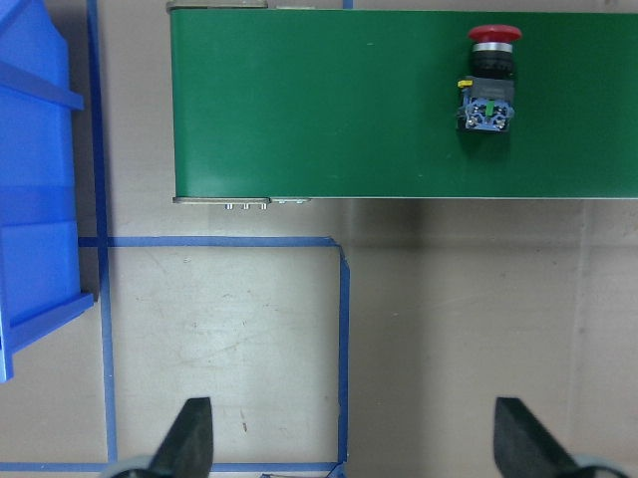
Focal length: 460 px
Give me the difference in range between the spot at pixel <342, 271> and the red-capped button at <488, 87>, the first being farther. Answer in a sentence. How much farther the spot at pixel <342, 271> is than the red-capped button at <488, 87> from the camera: 99 millimeters.
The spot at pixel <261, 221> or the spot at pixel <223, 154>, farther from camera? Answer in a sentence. When the spot at pixel <261, 221> and the spot at pixel <223, 154> are compared by camera distance, the farther is the spot at pixel <261, 221>.
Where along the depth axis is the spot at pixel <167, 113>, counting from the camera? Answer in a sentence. The estimated depth of the spot at pixel <167, 113> from the camera is 445 millimeters.
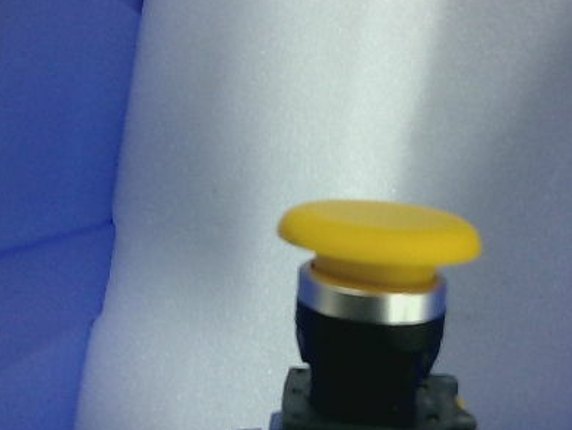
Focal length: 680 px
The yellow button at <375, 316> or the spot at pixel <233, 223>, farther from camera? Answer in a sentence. When the yellow button at <375, 316> and the spot at pixel <233, 223> are compared by camera distance, the farther is the spot at pixel <233, 223>.
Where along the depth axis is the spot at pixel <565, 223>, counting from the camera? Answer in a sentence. The estimated depth of the spot at pixel <565, 223> from the camera is 225 millimeters.
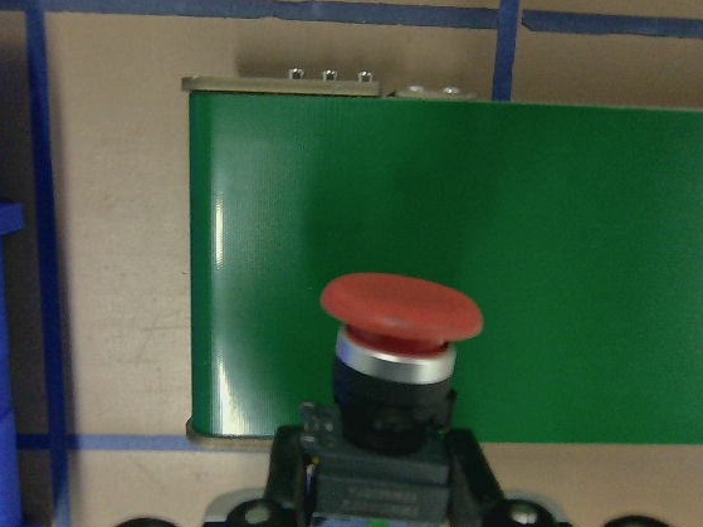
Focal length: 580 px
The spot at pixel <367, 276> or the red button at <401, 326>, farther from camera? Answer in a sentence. When the spot at pixel <367, 276> and the red button at <401, 326> are compared by camera distance, the farther is the spot at pixel <367, 276>.
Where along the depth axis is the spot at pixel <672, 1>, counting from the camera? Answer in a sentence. The estimated depth of the spot at pixel <672, 1> from the camera is 302 millimeters.
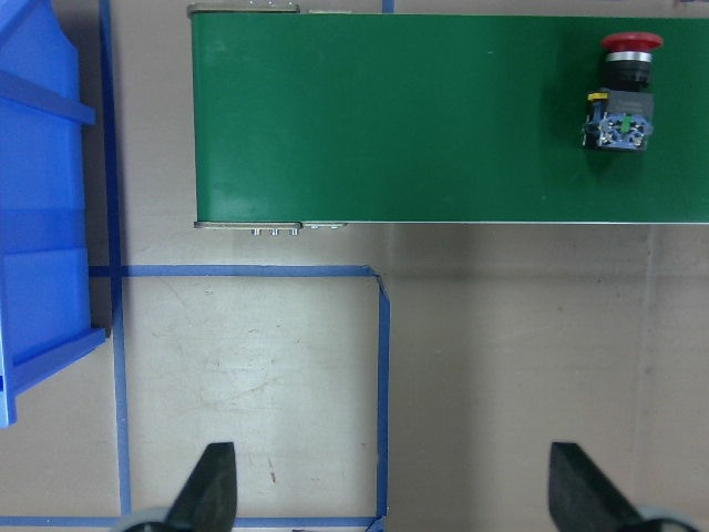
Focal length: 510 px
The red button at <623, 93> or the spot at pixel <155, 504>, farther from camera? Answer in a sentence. When the red button at <623, 93> and the spot at pixel <155, 504> are compared by camera distance, the farther is the spot at pixel <155, 504>.
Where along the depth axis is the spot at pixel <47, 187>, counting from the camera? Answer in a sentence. The estimated depth of the spot at pixel <47, 187> from the camera is 387 millimeters.
